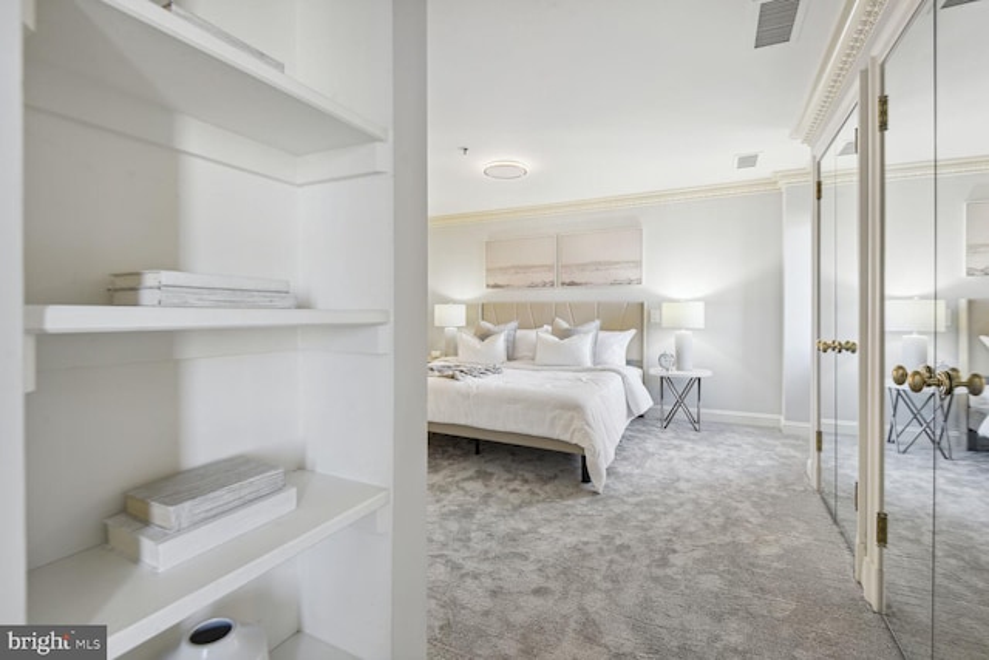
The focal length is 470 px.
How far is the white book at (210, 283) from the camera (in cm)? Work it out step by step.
Opposite edges: (109, 278), (289, 283)
Real size: about 26.9 cm
Size in pixels = sqrt((289 - 109)^2 + (283 - 278)^2) = 180 px
Distance = focal length * real size / size in pixels = 470 * 26.9 / 180 = 70.2 cm
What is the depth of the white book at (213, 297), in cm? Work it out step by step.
Opposite edges: (109, 295), (296, 300)
Real size: about 28.2 cm
Size in pixels = sqrt((296 - 109)^2 + (300 - 295)^2) = 187 px
Distance = focal length * real size / size in pixels = 470 * 28.2 / 187 = 70.9 cm
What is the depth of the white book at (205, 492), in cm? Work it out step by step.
Opposite edges: (131, 516), (278, 465)
Real size: about 26.5 cm
Size in pixels = sqrt((278 - 131)^2 + (516 - 465)^2) = 156 px
Distance = focal length * real size / size in pixels = 470 * 26.5 / 156 = 79.8 cm
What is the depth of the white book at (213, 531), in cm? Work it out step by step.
Opposite edges: (106, 540), (296, 507)
Real size: about 30.3 cm
Size in pixels = sqrt((296 - 106)^2 + (540 - 507)^2) = 193 px
Distance = focal length * real size / size in pixels = 470 * 30.3 / 193 = 73.8 cm
